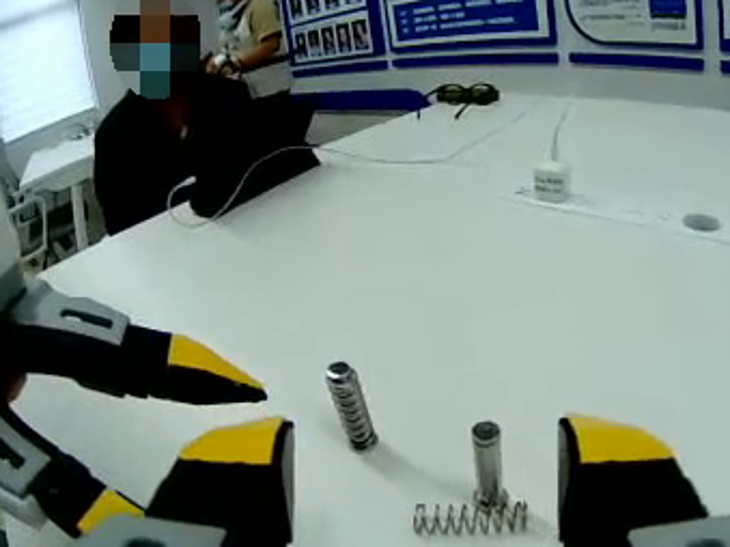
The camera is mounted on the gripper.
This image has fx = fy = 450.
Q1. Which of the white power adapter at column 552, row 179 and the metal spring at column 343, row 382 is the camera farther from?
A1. The white power adapter

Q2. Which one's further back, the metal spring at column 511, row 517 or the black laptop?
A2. The black laptop

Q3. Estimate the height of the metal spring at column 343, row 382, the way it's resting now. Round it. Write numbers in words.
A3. Six centimetres

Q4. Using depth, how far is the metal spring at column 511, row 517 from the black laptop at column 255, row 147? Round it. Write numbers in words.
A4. Sixty centimetres

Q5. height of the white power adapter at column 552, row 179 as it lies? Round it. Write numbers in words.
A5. Four centimetres

